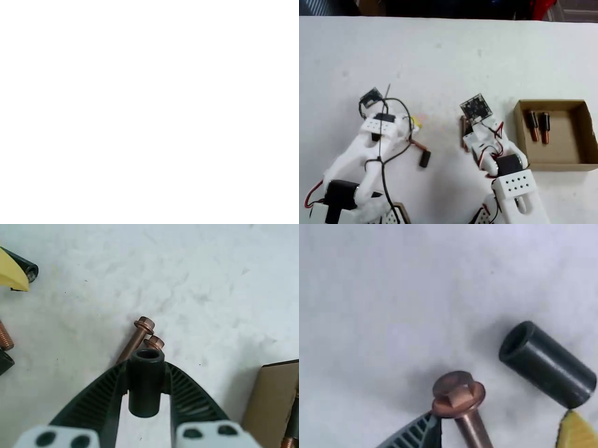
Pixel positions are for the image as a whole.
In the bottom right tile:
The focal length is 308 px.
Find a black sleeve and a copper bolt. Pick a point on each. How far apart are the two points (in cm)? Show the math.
Black sleeve: pixel (547, 375), depth ≈ 11.5 cm
Copper bolt: pixel (472, 432), depth ≈ 11.9 cm
Offset in the image plane ≈ 3.6 cm
Depth offset = 11.9 - 11.5 = 0.4 cm
Total distance = √(offset in the image plane² + depth offset²) = √(3.6² + 0.4²) = 3.6 cm
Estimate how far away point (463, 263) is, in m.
0.116
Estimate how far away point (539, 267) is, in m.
0.119
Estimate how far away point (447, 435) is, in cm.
13.7
